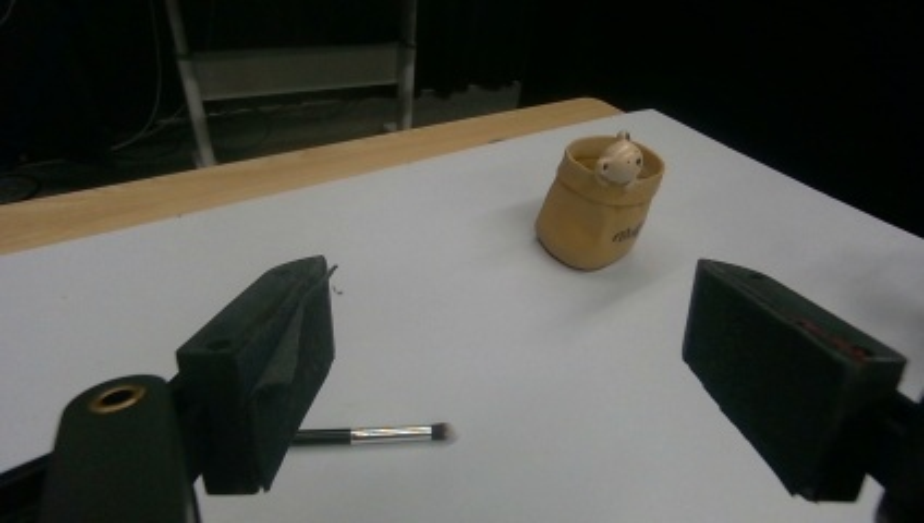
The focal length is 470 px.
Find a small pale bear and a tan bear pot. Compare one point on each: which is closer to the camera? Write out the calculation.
Small pale bear: pixel (617, 168), depth ≈ 30.3 cm
Tan bear pot: pixel (596, 212), depth ≈ 33.4 cm
Comparison: 30.3 < 33.4
Answer: small pale bear
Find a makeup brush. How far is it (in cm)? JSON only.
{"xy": [406, 432], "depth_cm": 24.3}
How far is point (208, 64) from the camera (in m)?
1.46
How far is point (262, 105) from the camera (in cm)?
205.8
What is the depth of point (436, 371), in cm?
27.7
